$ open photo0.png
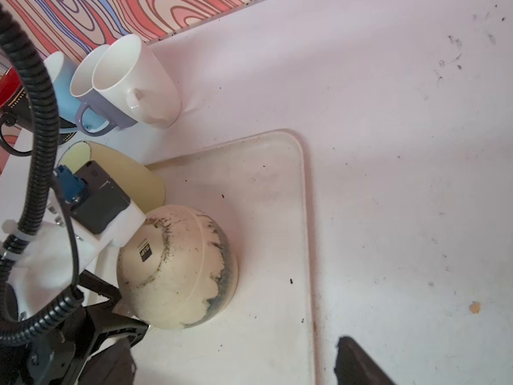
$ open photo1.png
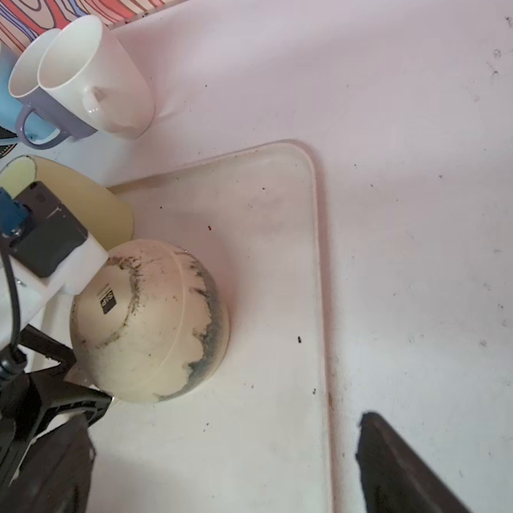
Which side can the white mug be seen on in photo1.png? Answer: left
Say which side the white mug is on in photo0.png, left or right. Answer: left
